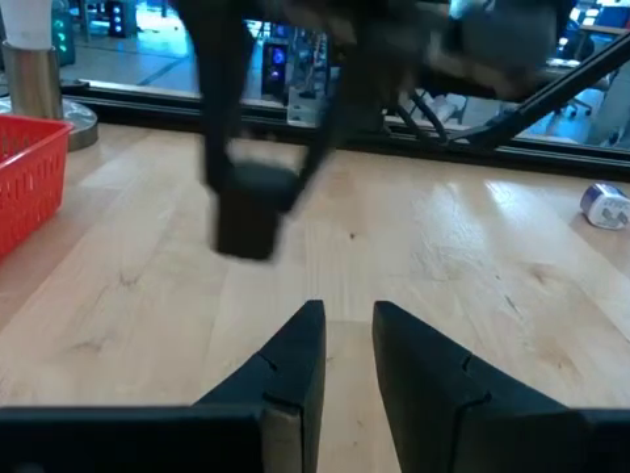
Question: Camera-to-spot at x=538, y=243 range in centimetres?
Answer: 33.8 cm

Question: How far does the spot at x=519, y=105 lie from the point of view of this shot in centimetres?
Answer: 46.8 cm

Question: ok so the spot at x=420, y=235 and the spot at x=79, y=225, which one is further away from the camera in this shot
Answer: the spot at x=420, y=235

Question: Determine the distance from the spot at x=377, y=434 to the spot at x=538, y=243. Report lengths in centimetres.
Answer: 23.8 cm

